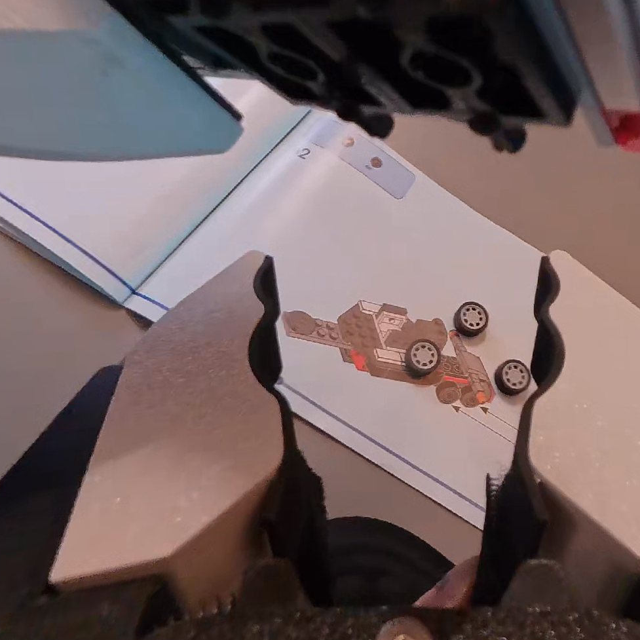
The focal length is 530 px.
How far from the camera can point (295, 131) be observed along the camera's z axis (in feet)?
0.83

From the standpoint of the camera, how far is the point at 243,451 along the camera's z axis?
7.8 centimetres

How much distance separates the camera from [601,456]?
0.07 meters

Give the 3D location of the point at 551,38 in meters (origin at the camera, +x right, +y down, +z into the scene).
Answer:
(0.016, -0.019, 0.033)

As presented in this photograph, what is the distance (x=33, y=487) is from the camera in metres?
0.08

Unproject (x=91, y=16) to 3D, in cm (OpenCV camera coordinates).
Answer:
(-2.1, -3.0, 5.4)

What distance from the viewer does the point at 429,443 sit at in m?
0.21

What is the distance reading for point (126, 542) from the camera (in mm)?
70

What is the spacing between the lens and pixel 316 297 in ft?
0.74

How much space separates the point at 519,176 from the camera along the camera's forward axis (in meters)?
0.25
